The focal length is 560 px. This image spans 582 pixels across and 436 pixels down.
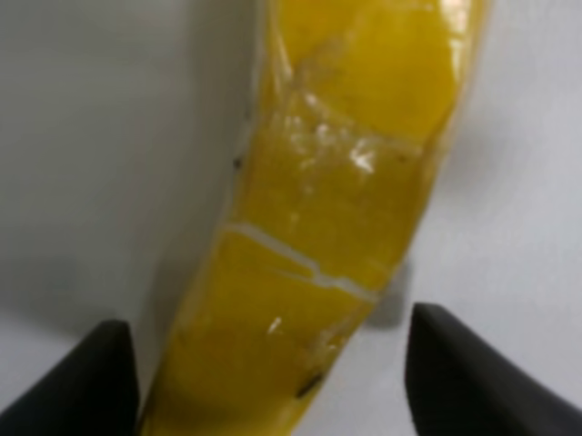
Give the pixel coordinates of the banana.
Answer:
[336,181]

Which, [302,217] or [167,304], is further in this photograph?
[167,304]

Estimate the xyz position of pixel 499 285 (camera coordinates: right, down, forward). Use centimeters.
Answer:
(4.9, 1.3, 13.4)

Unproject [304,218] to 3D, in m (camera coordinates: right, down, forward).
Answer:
(0.001, -0.002, 0.093)

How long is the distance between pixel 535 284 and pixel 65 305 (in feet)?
0.36

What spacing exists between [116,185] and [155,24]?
0.03 meters

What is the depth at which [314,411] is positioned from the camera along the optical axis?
149 millimetres

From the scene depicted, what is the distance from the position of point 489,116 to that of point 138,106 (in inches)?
2.72

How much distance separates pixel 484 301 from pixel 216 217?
68mm

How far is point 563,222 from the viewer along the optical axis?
5.01 inches

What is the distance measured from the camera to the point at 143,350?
134 millimetres

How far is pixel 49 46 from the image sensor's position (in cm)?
9.9

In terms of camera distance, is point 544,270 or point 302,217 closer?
point 302,217

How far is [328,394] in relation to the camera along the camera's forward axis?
0.481 feet

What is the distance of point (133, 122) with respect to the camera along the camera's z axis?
10.7cm

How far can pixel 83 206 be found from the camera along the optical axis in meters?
0.11

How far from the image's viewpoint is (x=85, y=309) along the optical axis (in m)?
0.13
